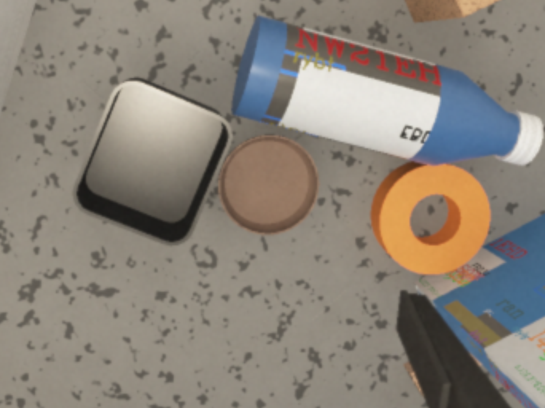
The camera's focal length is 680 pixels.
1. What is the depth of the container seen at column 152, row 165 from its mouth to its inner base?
4.3 cm
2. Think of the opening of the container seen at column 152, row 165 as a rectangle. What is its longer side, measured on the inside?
7.3 cm
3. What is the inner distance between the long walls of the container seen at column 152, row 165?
6.5 cm
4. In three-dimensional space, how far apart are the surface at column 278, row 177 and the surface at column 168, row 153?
6.8 cm
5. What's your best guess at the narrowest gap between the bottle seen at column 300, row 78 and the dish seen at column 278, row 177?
1.0 cm
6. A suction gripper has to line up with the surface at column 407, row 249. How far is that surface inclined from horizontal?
0 degrees
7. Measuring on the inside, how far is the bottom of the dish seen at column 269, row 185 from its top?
0.9 cm
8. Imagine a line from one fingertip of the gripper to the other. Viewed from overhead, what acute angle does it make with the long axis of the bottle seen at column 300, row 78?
15 degrees
